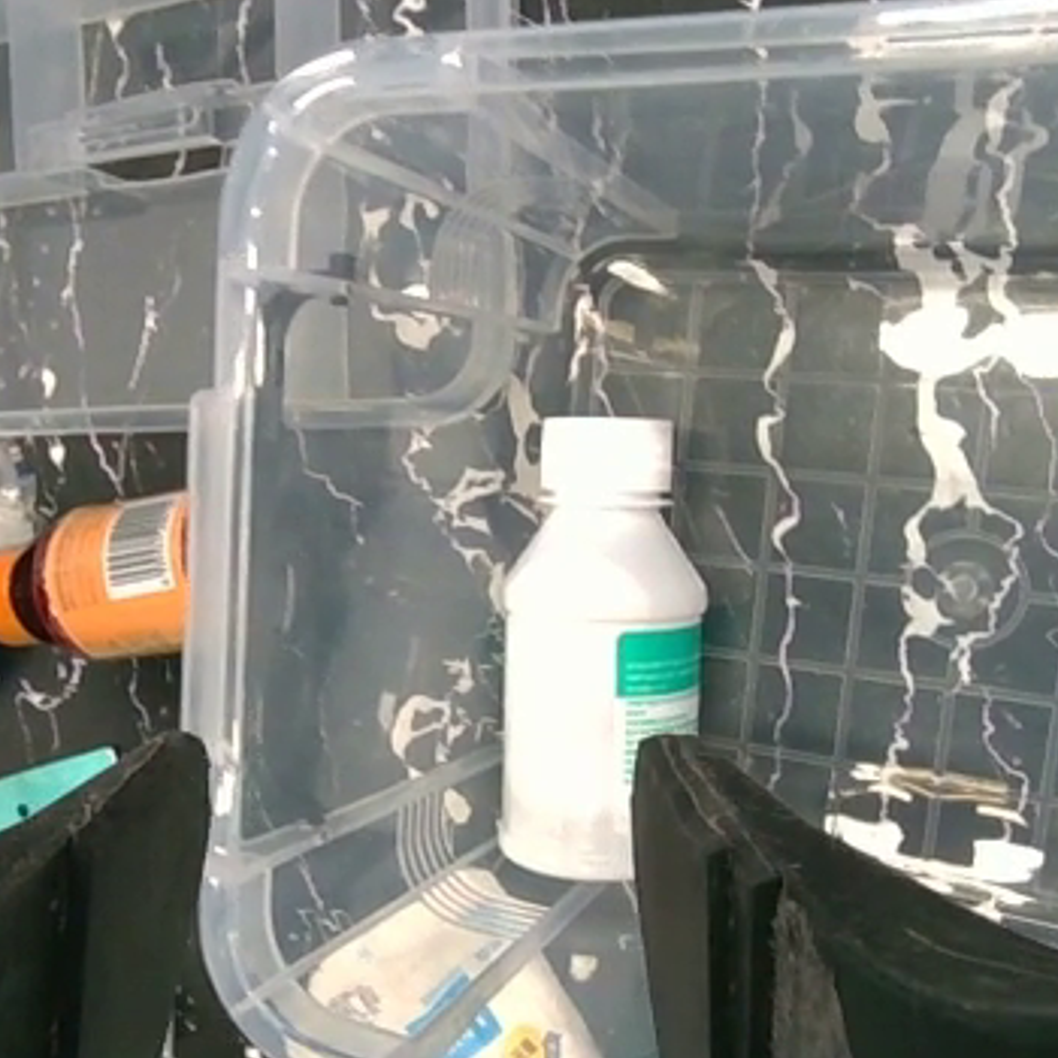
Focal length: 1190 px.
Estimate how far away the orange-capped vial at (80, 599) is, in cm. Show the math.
True size: about 3.9 cm
Edges: (80, 509), (80, 651)
Size in pixels = 651 - 509 = 142 px
Distance = focal length * true size / size in pixels = 1190 * 3.9 / 142 = 32.7 cm
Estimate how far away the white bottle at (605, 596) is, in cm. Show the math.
True size: about 9.9 cm
Edges: (599, 878), (610, 419)
Size in pixels = sqrt((610 - 599)^2 + (878 - 419)^2) = 459 px
Distance = focal length * true size / size in pixels = 1190 * 9.9 / 459 = 25.7 cm
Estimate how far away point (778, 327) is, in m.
0.269
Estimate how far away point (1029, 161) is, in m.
0.183
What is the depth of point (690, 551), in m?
0.285
